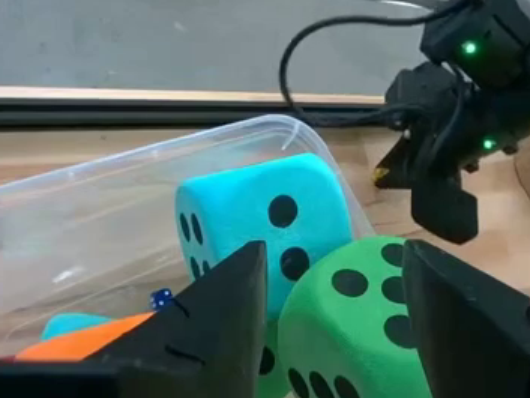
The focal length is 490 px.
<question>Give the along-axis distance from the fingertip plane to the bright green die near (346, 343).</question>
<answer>About 2.5 inches along the axis.</answer>
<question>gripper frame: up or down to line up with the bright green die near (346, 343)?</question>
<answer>Move down.</answer>
